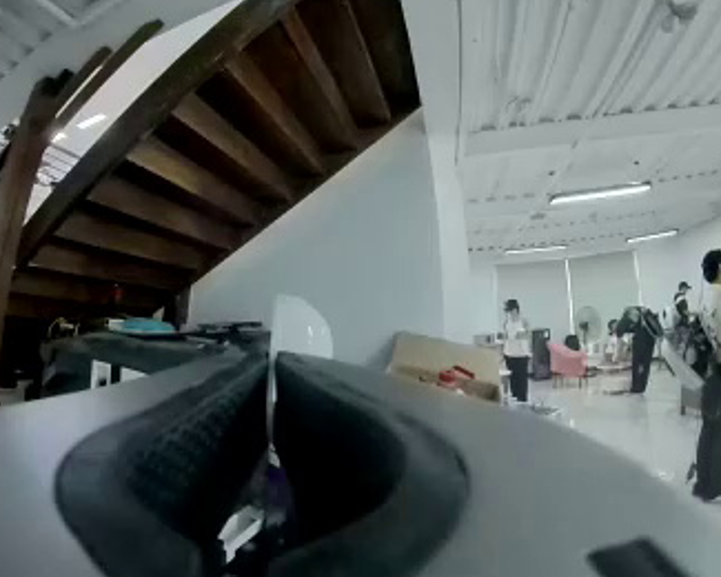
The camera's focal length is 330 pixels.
From this vantage point, how far off is the spot at column 444, row 185?
Answer: 2.29 meters
How far does the spot at column 245, row 171 lie from the point of view of this shot?
Answer: 1.60 meters
Looking at this photo, what's the depth of the spot at column 384, row 43?
Answer: 1.46 meters
Which object, the spot at column 45, row 267 or the spot at column 112, row 302, has more distance to the camera?
Answer: the spot at column 112, row 302
By how much does the camera's distance to the spot at column 393, row 196 exceed its distance to the spot at column 376, row 54?
Answer: 0.55 meters
If you measured straight from the spot at column 112, row 302 to the spot at column 376, row 54 with a ruler, what would you get?
Answer: 2.08 meters
